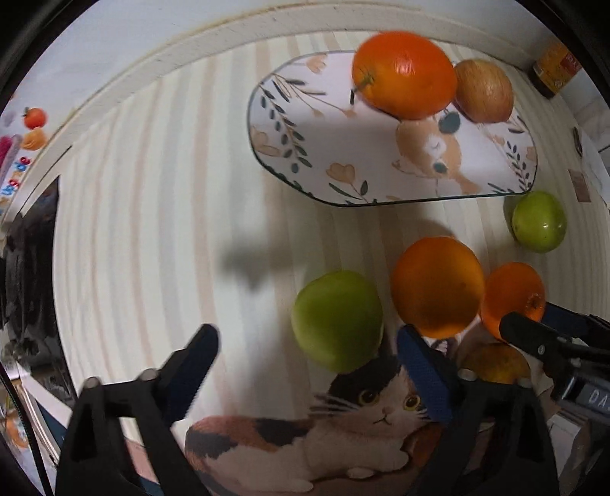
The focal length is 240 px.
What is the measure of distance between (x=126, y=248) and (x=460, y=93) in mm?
332

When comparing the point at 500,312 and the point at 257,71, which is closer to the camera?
the point at 500,312

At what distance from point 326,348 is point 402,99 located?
0.159 meters

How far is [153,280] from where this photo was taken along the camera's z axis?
0.555ft

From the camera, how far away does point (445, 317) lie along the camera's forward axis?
4.26 inches

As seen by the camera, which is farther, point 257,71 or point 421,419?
point 257,71

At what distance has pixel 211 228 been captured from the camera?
16.8 cm

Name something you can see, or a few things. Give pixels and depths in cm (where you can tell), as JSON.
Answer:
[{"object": "green apple", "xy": [337, 321], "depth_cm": 11.5}, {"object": "cat-shaped mat", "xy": [324, 431], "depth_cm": 14.9}, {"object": "sauce bottle", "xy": [555, 71]}, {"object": "brownish apple", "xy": [482, 90]}, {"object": "floral plate", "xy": [297, 126], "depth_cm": 16.0}, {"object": "stove", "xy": [27, 275]}]

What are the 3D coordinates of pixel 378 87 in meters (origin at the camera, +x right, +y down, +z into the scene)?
(0.047, -0.111, 0.116)

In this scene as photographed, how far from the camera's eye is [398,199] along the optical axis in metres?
0.133

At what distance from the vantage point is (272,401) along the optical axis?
0.154 m

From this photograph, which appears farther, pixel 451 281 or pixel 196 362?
pixel 451 281

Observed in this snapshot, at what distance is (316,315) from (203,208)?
0.122 meters

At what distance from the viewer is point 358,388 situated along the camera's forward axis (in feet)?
0.492

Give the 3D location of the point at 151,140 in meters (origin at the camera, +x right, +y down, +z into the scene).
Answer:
(-0.161, -0.124, 0.182)

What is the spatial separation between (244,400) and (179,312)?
87 mm

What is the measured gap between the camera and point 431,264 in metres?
0.113

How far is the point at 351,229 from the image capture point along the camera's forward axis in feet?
0.524
